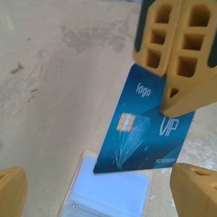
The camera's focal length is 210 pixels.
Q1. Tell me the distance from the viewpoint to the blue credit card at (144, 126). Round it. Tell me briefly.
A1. 11 cm or so.

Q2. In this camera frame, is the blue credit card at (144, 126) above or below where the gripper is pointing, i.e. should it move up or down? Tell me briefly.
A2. In the picture, up.

